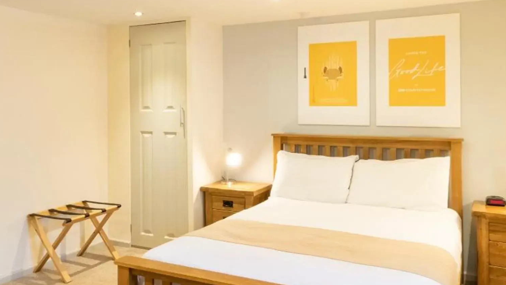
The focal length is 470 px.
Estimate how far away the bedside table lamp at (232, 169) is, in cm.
459.4
